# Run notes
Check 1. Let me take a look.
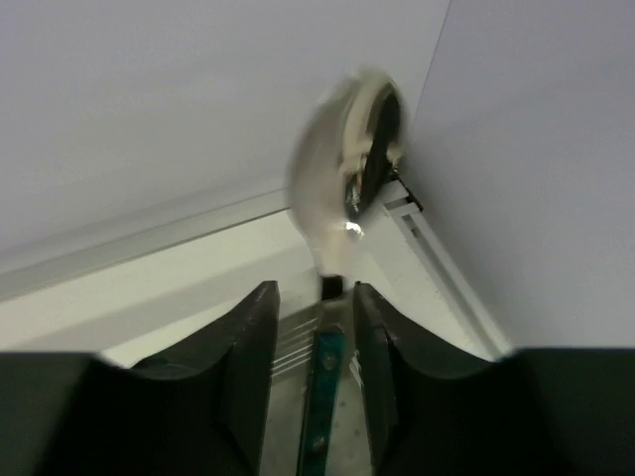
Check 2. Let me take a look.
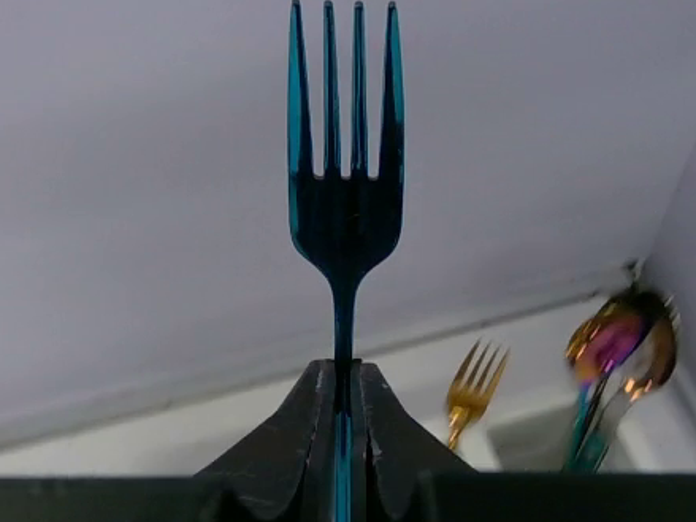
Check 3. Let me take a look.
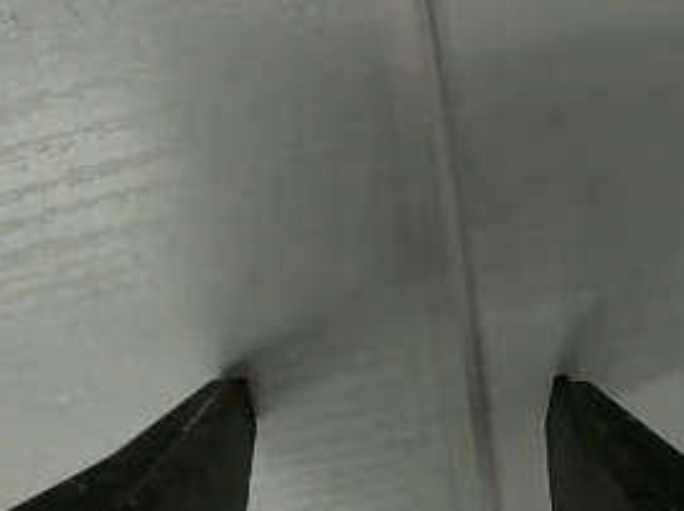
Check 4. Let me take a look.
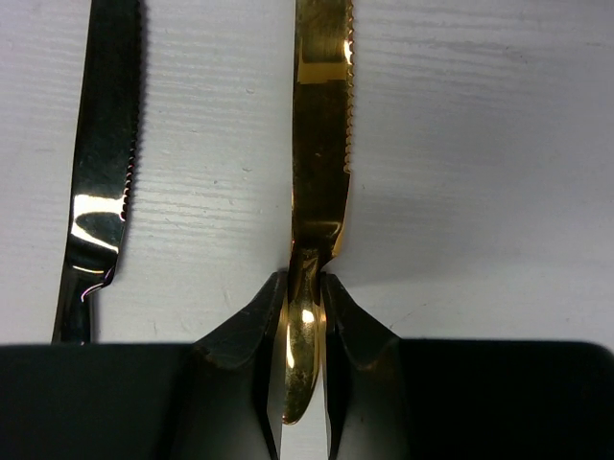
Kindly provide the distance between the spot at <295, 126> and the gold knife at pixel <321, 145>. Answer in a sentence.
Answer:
A straight line from the spot at <295, 126> to the gold knife at pixel <321, 145> would be 10 mm long.
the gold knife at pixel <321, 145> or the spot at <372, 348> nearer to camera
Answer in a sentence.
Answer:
Between the gold knife at pixel <321, 145> and the spot at <372, 348>, the lens is nearest to the spot at <372, 348>.
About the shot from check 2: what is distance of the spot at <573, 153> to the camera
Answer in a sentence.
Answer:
Relative to the camera, the spot at <573, 153> sits at a depth of 462 mm.
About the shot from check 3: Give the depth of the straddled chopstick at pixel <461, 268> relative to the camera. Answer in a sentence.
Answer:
The picture puts the straddled chopstick at pixel <461, 268> at a depth of 135 mm.
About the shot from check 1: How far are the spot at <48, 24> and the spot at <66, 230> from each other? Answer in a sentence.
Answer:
The actual distance between the spot at <48, 24> and the spot at <66, 230> is close to 162 mm.
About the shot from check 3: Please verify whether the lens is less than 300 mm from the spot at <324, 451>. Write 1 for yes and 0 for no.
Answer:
1
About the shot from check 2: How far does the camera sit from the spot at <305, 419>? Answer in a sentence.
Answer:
Seen from the camera, the spot at <305, 419> lies at a depth of 103 mm.
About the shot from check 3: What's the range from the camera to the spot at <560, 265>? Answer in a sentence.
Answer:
The picture puts the spot at <560, 265> at a depth of 134 mm.
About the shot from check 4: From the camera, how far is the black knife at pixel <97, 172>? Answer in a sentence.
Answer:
From the lens, the black knife at pixel <97, 172> is about 126 mm away.
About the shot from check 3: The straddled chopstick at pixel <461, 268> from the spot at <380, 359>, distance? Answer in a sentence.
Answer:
The straddled chopstick at pixel <461, 268> and the spot at <380, 359> are 20 mm apart.
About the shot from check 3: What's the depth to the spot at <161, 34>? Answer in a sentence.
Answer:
The z-distance from the camera to the spot at <161, 34> is 117 mm.
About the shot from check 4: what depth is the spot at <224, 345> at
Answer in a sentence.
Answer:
The distance between the camera and the spot at <224, 345> comes out to 78 mm.
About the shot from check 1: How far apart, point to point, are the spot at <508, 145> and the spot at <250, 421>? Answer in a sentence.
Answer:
The estimated distance from the spot at <250, 421> to the spot at <508, 145> is 249 mm.
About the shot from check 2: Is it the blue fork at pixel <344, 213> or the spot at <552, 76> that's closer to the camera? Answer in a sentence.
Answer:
For the blue fork at pixel <344, 213> versus the spot at <552, 76>, closer to the camera is the blue fork at pixel <344, 213>.
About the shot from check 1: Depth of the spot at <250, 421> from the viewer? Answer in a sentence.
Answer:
From where the picture was taken, the spot at <250, 421> is about 96 mm away.
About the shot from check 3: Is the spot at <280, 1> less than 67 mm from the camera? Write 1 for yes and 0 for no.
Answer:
0
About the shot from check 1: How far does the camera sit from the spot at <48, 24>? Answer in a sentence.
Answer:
From the lens, the spot at <48, 24> is about 191 mm away.
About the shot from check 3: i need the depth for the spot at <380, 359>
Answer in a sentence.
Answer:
The spot at <380, 359> appears at a camera distance of 145 mm.
